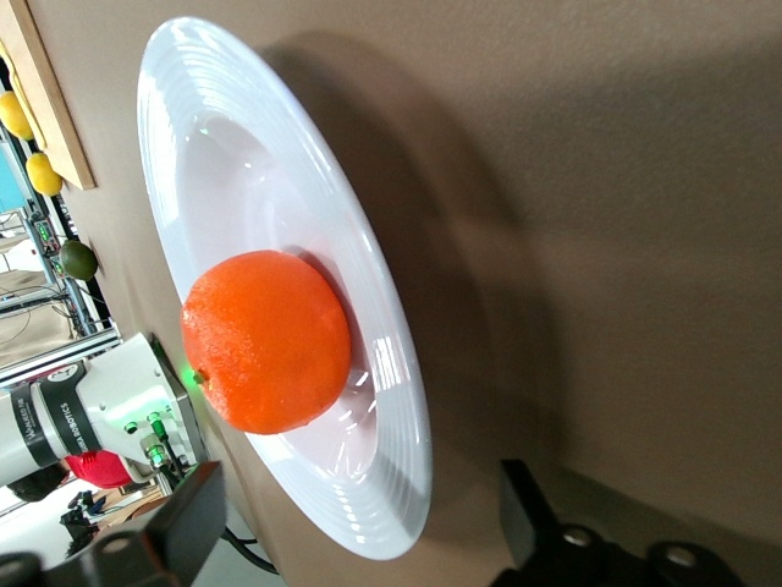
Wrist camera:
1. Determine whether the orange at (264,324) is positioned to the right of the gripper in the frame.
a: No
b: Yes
a
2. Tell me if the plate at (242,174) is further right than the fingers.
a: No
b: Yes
a
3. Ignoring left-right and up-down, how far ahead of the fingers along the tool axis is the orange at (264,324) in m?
0.012 m.
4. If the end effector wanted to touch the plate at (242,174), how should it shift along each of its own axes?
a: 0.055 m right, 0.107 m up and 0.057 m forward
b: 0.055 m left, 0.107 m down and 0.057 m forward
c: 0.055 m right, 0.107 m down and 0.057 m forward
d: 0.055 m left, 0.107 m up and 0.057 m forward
d
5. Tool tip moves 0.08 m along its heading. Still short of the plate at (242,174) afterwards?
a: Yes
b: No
b
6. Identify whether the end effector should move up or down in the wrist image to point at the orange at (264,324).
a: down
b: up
b
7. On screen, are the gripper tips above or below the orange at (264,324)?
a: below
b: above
a
